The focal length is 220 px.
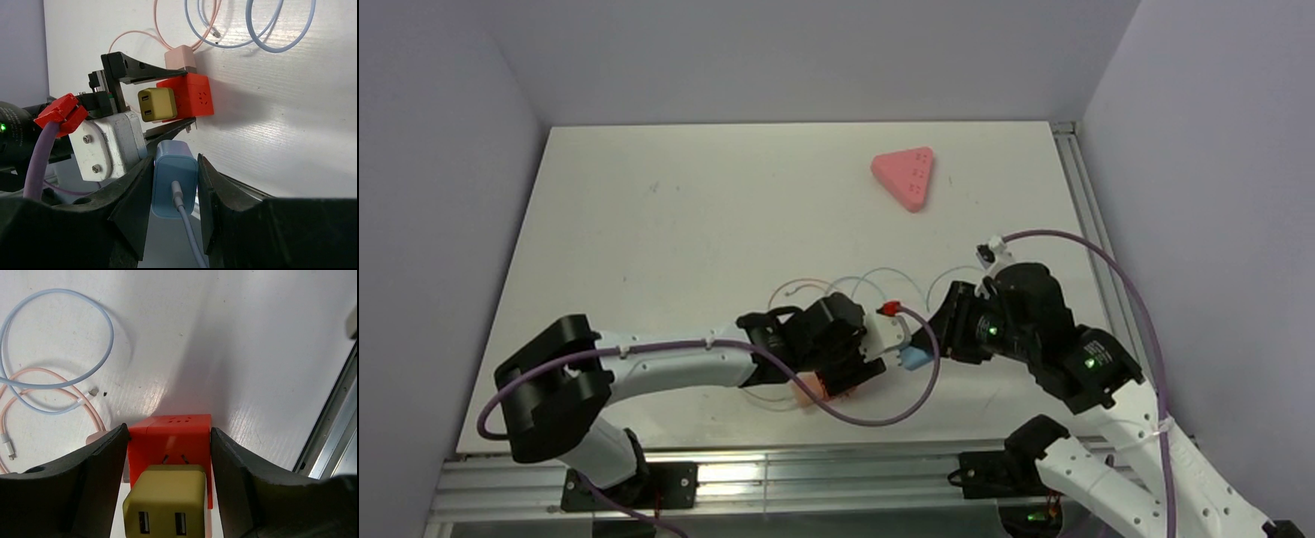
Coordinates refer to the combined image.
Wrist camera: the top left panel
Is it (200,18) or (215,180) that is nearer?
(215,180)

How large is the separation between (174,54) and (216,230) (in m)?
0.292

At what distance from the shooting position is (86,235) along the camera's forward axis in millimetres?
52

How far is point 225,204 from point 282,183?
0.825 feet

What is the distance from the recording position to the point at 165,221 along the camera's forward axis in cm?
44.5

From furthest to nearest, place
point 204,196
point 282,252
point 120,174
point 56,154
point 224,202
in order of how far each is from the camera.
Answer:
1. point 56,154
2. point 120,174
3. point 204,196
4. point 224,202
5. point 282,252

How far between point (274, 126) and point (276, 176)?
6.7 cm

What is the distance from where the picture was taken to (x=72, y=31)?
1.861 feet

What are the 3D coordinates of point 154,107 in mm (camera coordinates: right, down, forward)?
(-35, -31, 270)

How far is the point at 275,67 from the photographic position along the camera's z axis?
0.880 feet

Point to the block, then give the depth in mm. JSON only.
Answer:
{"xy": [192, 100], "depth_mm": 290}

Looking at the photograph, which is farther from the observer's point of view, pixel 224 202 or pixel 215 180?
pixel 215 180

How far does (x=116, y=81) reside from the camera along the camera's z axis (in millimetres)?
190

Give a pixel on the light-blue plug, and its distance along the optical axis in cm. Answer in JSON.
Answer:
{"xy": [174, 179], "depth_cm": 13.7}

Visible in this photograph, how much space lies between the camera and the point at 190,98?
0.946ft

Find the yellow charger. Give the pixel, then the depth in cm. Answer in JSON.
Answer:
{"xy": [157, 104], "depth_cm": 27.2}

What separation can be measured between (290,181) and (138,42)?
0.351 m

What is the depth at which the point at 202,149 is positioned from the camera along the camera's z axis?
36.2 centimetres

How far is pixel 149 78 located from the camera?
0.233m

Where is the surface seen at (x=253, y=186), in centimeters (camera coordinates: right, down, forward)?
(10.1, 7.7, 31.3)

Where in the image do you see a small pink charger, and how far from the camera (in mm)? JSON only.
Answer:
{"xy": [179, 59], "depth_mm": 317}
